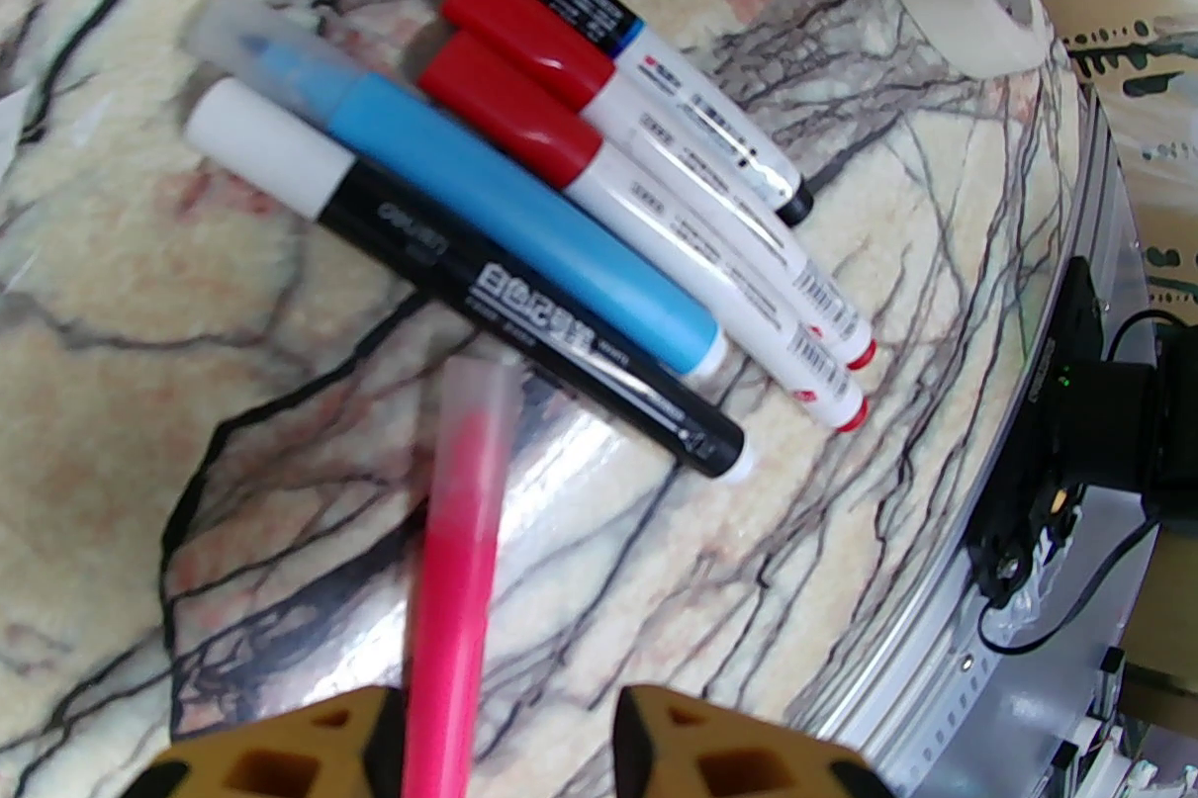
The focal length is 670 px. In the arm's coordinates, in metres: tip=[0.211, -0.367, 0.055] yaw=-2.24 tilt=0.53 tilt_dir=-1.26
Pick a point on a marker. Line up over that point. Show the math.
Marker: at (359, 200)
Spot straight below the gripper: (417, 602)
Error right in the picture: about -0.012 m
Error up in the picture: about 0.078 m
Picture right, in the arm's axes = (cos(yaw), sin(yaw)) = (cos(-2.24), sin(-2.24)) = (-0.620, -0.784)
Picture up, in the arm's axes = (-sin(yaw), cos(yaw)) = (0.784, -0.620)
Move = error right * picture right + error up * picture up = -0.012 * (-0.620, -0.784) + 0.078 * (0.784, -0.620) = (0.069, -0.039) m
Target = tip + move = (0.211, -0.367) + (0.069, -0.039) = (0.280, -0.406) m
Distance to move = sqrt(0.069^2 + (-0.039)^2) = 0.079 m
Lined up already (within 0.02 m)? 0.079 >= 0.02, so no
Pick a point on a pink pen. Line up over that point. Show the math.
Pink pen: at (483, 390)
Spot straight below the gripper: (417, 602)
Error right in the picture: about 0.014 m
Error up in the picture: about 0.043 m
Picture right, in the arm's axes = (cos(yaw), sin(yaw)) = (cos(-2.24), sin(-2.24)) = (-0.620, -0.784)
Picture up, in the arm's axes = (-sin(yaw), cos(yaw)) = (0.784, -0.620)
Move = error right * picture right + error up * picture up = 0.014 * (-0.620, -0.784) + 0.043 * (0.784, -0.620) = (0.025, -0.038) m
Target = tip + move = (0.211, -0.367) + (0.025, -0.038) = (0.236, -0.405) m
Distance to move = sqrt(0.025^2 + (-0.038)^2) = 0.045 m
Lined up already (within 0.02 m)? 0.045 >= 0.02, so no
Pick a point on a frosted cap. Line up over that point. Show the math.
Frosted cap: at (232, 31)
Spot straight below the gripper: (417, 602)
Error right in the picture: about -0.040 m
Error up in the picture: about 0.113 m
Picture right, in the arm's axes = (cos(yaw), sin(yaw)) = (cos(-2.24), sin(-2.24)) = (-0.620, -0.784)
Picture up, in the arm's axes = (-sin(yaw), cos(yaw)) = (0.784, -0.620)
Move = error right * picture right + error up * picture up = -0.040 * (-0.620, -0.784) + 0.113 * (0.784, -0.620) = (0.113, -0.039) m
Target = tip + move = (0.211, -0.367) + (0.113, -0.039) = (0.324, -0.406) m
Distance to move = sqrt(0.113^2 + (-0.039)^2) = 0.120 m
Lined up already (within 0.02 m)? 0.120 >= 0.02, so no
